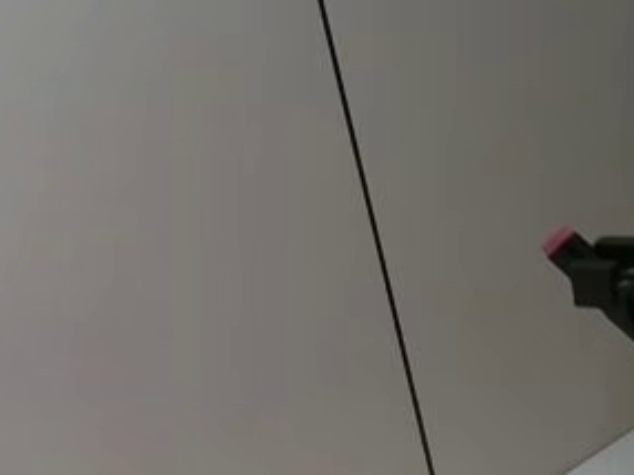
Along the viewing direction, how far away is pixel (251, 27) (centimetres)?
About 52.0 centimetres.
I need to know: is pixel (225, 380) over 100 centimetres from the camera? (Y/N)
N.
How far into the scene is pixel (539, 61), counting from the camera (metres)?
About 0.652 metres.
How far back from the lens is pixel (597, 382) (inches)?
About 27.9 inches.
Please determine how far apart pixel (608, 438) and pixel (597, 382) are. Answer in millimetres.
About 48 millimetres.
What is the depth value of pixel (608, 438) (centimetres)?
About 71.5 centimetres.
